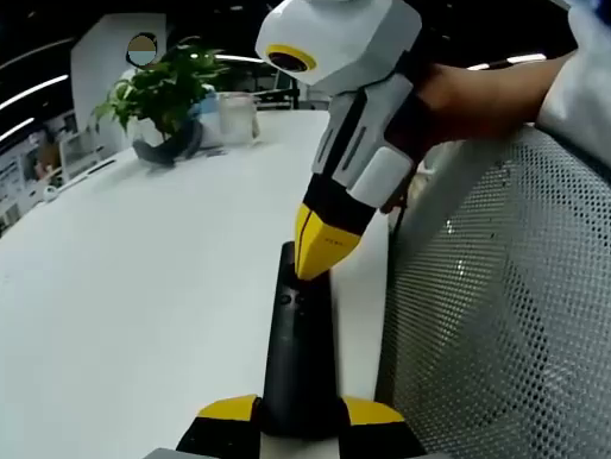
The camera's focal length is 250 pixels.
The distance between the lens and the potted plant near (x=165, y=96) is 48.3 centimeters.
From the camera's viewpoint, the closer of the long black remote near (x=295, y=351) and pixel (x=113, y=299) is the long black remote near (x=295, y=351).
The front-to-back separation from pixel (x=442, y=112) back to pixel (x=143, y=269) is 9.7 centimeters.
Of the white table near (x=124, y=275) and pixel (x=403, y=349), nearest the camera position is pixel (x=403, y=349).
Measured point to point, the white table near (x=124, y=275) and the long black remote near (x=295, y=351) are 19.6 centimeters apart.
